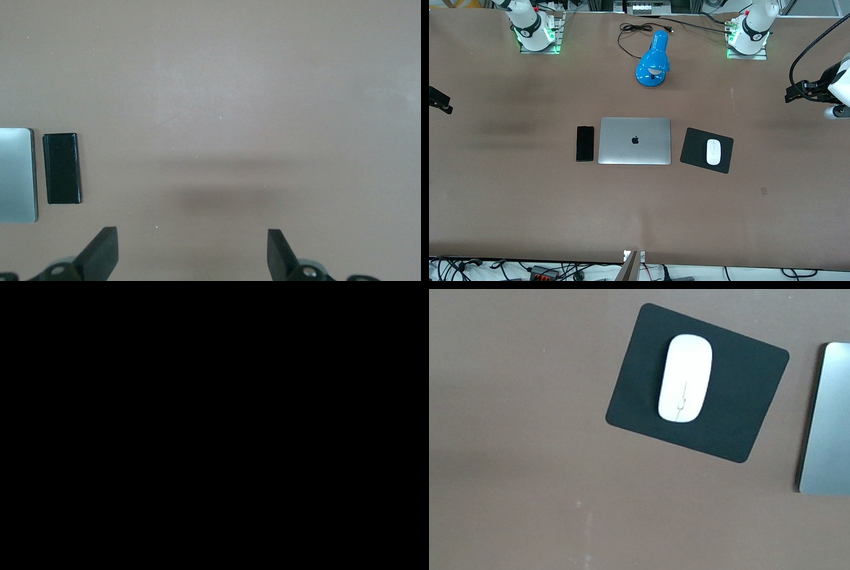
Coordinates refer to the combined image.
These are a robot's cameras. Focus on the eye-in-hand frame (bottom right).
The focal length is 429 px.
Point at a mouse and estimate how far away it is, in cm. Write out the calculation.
Location: (685, 377)
Edge pixels: (678, 421), (694, 334)
Size in the image = sqrt((694 - 678)^2 + (421 - 334)^2) = 88 px
Real size: about 11.1 cm
Depth = focal length * real size / size in the image = 429 * 11.1 / 88 = 54.1 cm
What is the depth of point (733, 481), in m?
0.601
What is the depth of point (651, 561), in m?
0.630
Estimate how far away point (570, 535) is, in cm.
61.3
